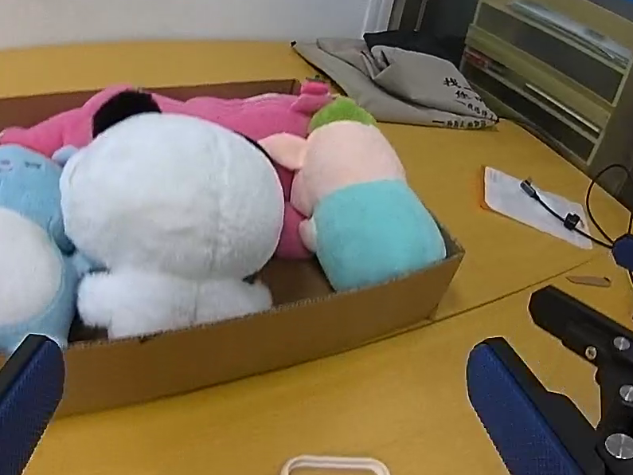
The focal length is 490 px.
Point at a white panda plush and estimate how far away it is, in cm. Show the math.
Pixel: (173, 206)
Opposite edges: (65, 224), (282, 190)
Apparent size = sqrt((282 - 65)^2 + (224 - 190)^2) = 220 px
Real size: about 14.1 cm
Distance from the camera = focal length * real size / apparent size = 490 * 14.1 / 220 = 31.4 cm
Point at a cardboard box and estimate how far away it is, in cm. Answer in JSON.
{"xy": [310, 321], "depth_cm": 30.3}
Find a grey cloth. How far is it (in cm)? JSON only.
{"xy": [398, 84], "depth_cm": 74.3}
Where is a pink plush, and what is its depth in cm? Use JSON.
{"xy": [261, 116], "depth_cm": 42.4}
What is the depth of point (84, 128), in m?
0.394
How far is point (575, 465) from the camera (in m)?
0.064
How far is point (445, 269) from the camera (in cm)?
34.1
